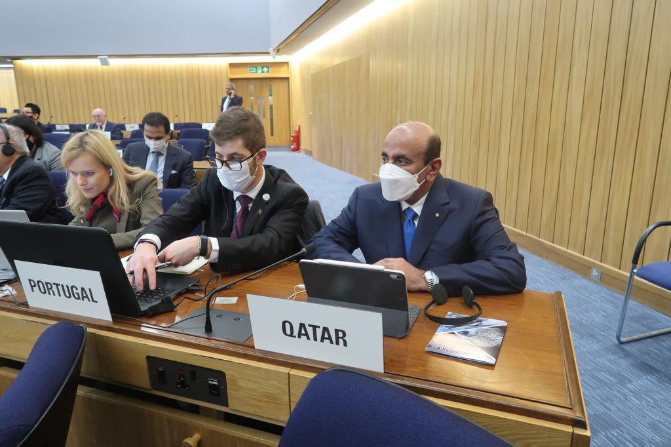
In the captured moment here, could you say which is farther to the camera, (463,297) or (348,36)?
(348,36)

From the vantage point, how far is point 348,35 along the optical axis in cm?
878

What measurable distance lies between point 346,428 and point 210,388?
65 centimetres

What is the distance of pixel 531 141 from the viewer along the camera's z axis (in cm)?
400

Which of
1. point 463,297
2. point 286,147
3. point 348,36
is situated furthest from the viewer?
point 286,147

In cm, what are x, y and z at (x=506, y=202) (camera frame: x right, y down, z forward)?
(166, -20, 444)

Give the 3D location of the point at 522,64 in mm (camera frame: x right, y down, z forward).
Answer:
(1639, -1392, 4016)

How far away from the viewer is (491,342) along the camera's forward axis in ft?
3.71

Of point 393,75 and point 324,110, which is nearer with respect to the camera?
point 393,75

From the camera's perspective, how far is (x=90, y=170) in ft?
6.90

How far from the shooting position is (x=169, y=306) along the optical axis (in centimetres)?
138

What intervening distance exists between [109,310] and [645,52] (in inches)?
133

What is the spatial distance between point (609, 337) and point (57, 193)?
355cm

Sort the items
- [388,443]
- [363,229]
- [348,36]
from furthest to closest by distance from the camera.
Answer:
[348,36]
[363,229]
[388,443]

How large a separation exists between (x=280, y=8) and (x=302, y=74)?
254cm

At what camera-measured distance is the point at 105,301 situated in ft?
4.23

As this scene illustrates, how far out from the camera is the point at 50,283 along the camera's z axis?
53.4 inches

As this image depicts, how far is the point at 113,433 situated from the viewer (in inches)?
52.7

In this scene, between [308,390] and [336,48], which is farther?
[336,48]

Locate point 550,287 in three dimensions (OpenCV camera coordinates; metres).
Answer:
(1.56, 0.46, 3.33)

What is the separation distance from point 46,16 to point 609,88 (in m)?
14.2

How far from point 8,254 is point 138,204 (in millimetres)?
944

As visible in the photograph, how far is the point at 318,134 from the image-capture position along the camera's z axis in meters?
11.7
